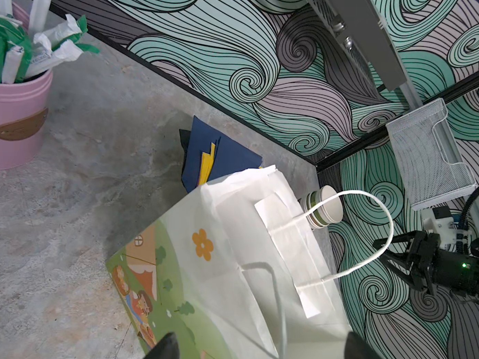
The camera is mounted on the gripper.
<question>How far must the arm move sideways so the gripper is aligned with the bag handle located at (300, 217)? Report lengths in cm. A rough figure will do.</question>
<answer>Roughly 5 cm right.</answer>
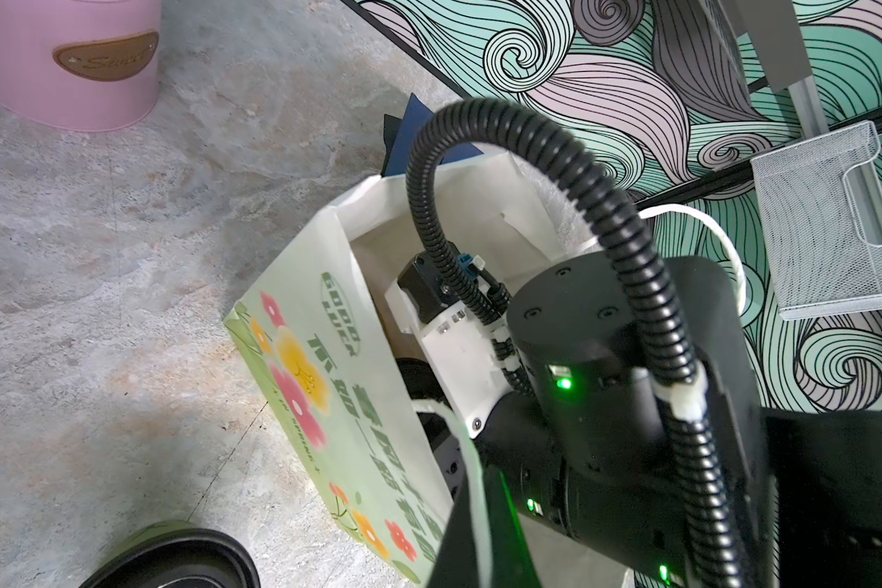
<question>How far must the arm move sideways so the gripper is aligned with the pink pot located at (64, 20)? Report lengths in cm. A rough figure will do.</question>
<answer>Roughly 22 cm left.</answer>
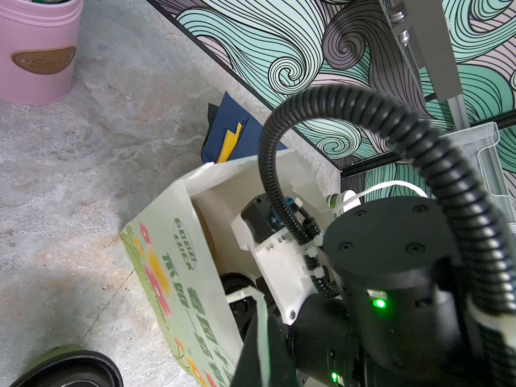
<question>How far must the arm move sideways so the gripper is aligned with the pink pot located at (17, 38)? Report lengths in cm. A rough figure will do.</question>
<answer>Roughly 22 cm left.</answer>
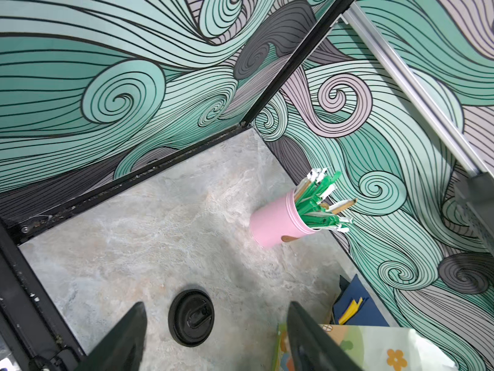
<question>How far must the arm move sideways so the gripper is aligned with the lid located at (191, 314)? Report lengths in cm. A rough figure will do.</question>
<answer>Roughly 4 cm left.</answer>
